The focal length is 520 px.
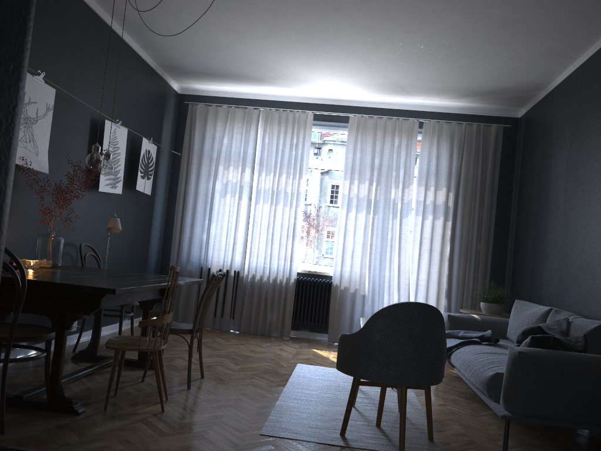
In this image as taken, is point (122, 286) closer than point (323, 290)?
Yes

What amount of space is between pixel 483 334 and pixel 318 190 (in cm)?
306

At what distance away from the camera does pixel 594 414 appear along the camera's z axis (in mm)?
2855

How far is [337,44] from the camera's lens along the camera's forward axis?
486 cm

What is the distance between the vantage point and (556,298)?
468 centimetres

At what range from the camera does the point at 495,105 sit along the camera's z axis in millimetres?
6156

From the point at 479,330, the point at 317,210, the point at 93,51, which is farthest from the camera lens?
the point at 317,210

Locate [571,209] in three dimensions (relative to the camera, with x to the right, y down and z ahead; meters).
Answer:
(2.36, -0.21, 4.53)

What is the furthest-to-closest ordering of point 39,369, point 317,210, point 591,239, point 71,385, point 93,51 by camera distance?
point 317,210, point 93,51, point 591,239, point 39,369, point 71,385

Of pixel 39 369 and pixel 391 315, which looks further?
pixel 39 369

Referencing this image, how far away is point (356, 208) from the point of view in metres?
6.27

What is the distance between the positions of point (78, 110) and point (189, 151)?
2125 millimetres

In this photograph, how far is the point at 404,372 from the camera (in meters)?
2.79

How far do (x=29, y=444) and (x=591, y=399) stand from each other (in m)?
2.88

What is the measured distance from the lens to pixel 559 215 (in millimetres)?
4811

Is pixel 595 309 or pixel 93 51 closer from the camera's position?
pixel 595 309

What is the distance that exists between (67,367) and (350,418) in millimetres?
2114

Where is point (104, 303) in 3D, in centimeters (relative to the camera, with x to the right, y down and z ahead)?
(-118, 42, 312)

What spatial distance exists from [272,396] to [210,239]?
10.4 ft

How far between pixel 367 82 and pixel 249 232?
2245 mm

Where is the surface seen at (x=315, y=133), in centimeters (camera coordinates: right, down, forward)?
(20, -132, 679)

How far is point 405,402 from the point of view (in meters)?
2.82

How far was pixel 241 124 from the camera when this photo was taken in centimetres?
650
